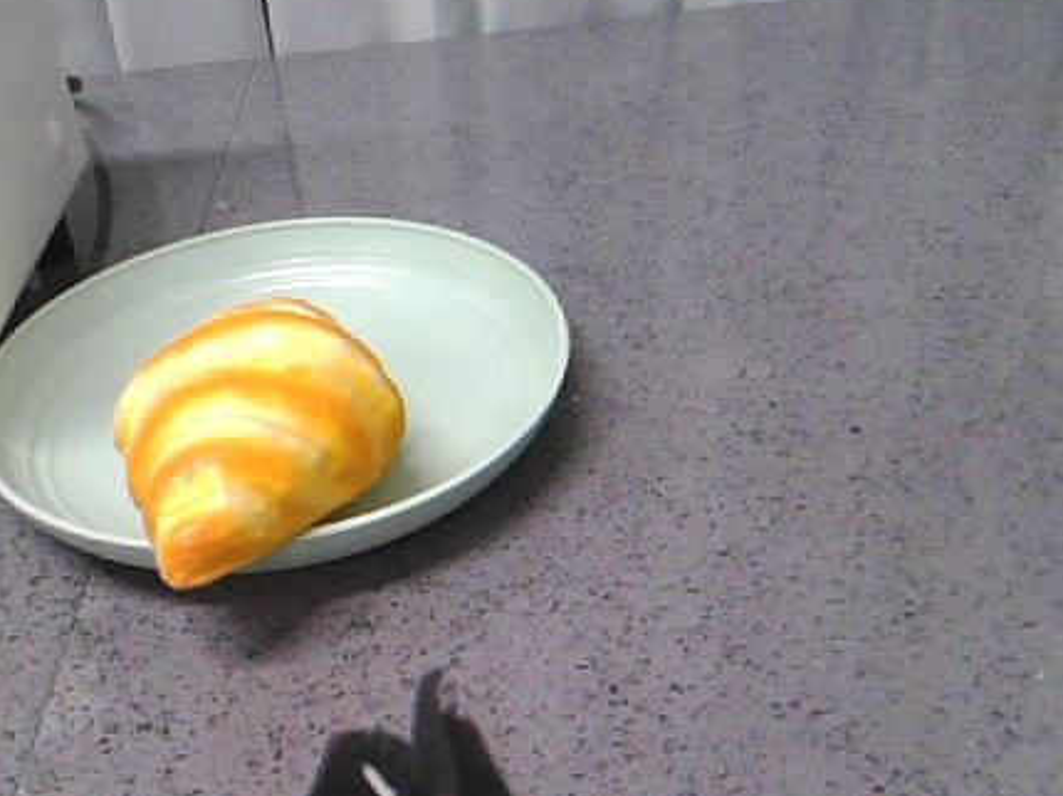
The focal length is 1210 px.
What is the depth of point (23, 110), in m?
0.464
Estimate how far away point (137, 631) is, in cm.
34.4
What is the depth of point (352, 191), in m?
0.563
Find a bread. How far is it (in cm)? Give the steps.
Position in the image: (260, 419)
Edge pixels: (135, 499), (371, 354)
Apparent size = √((371 - 135)² + (499 - 354)²) = 277 px
Actual size ≈ 7.6 cm
Distance from the camera = focal length · actual size / apparent size = 1210 · 7.6 / 277 = 33.2 cm
